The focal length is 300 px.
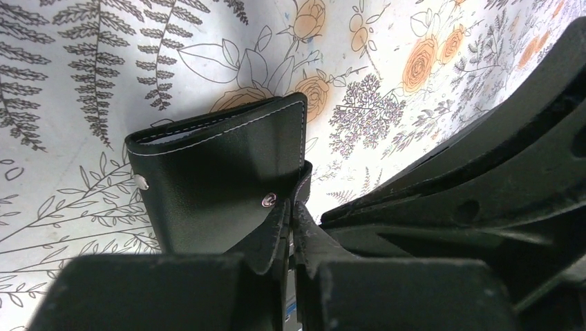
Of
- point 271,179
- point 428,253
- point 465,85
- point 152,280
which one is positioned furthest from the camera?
point 465,85

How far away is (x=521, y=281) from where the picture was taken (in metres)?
0.089

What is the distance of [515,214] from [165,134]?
0.109m

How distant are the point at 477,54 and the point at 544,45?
0.218m

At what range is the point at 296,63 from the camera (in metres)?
0.139

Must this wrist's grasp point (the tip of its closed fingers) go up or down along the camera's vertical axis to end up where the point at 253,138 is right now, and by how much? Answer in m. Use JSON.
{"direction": "up", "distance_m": 0.031}

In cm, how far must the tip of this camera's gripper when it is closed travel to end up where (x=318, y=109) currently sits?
5.6

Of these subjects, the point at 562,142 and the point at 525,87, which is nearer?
the point at 562,142

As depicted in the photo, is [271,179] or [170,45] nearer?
[170,45]

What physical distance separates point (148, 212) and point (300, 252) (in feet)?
0.221

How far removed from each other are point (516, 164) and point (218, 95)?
4.05 inches

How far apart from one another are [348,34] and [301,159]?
0.069m

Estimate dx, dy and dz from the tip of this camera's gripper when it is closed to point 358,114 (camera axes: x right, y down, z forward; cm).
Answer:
(4.4, -5.4, 4.4)

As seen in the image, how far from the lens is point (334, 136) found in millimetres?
188

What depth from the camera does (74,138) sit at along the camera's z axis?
95mm

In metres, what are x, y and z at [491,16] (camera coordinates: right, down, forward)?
(0.166, -0.128, 0.247)

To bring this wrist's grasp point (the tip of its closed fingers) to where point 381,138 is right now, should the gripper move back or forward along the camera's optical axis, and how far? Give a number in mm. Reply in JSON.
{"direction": "forward", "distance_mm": 82}

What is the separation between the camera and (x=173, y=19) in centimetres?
9.6

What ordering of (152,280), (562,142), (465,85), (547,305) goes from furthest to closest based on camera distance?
1. (465,85)
2. (547,305)
3. (562,142)
4. (152,280)

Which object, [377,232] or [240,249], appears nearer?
[240,249]

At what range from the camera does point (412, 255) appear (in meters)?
0.118

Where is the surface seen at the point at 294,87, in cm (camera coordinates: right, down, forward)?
(0.0, -4.0, 14.6)

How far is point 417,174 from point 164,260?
100 millimetres

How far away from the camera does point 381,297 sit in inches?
1.23

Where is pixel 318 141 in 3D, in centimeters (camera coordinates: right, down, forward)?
(1.5, -1.7, 18.0)

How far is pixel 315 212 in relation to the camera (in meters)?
0.223

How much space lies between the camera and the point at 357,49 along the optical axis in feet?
0.529
